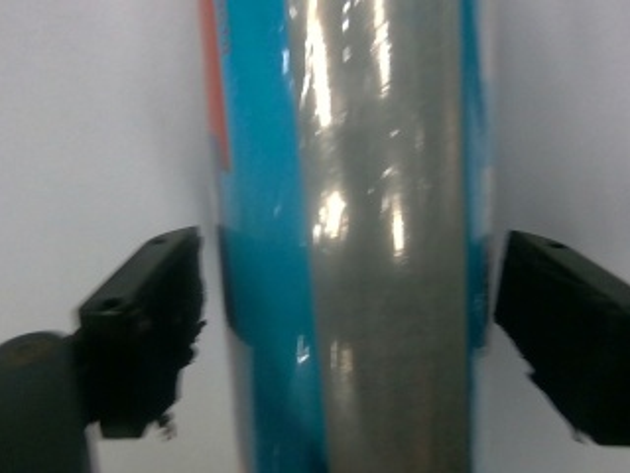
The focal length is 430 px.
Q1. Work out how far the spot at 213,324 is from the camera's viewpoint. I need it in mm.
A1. 121 millimetres

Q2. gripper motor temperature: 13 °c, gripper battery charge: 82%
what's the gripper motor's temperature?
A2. 13 °c

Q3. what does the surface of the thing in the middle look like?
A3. it's shiny and smooth, with bright light reflections and vertical bands of blue and grey.

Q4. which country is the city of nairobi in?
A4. kenya

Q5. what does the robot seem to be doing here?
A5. it seems to be lining up its gripper to grab the item between its fingers.

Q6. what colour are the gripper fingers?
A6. black

